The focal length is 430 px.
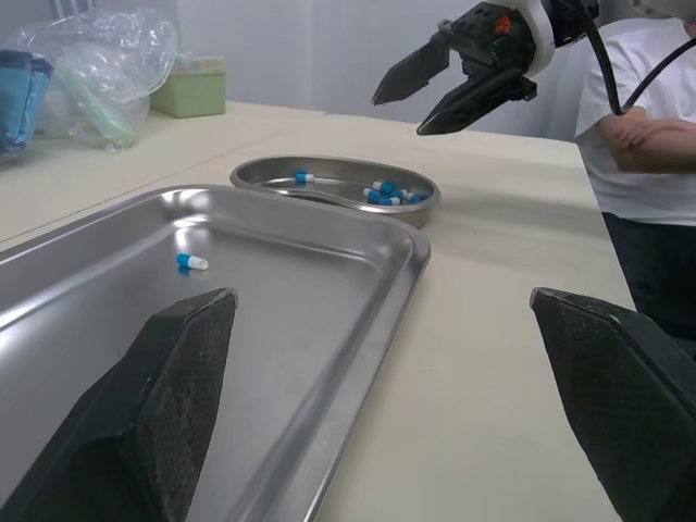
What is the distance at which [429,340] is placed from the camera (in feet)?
0.707

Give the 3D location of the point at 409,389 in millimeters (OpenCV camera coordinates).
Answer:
(25, 56, 186)

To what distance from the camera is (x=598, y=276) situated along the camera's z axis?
283 millimetres

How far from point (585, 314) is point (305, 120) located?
645 millimetres

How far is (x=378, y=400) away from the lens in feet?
0.589

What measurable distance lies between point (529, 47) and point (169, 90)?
1.700 ft

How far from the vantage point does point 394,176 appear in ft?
1.301

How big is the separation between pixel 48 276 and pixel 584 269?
33.4cm

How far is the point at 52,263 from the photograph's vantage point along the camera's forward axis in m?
0.245

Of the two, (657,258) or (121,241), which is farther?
(657,258)

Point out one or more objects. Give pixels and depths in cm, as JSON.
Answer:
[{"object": "person", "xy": [641, 129], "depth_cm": 88.4}]

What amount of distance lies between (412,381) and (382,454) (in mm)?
41

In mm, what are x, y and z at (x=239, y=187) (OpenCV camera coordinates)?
(-85, -56, 331)

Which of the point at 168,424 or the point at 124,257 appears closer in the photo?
the point at 168,424

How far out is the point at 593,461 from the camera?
0.079 meters

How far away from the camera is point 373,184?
0.404 metres

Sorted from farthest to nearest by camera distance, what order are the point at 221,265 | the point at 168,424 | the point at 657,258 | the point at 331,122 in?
the point at 657,258
the point at 331,122
the point at 221,265
the point at 168,424

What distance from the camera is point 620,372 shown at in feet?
0.228
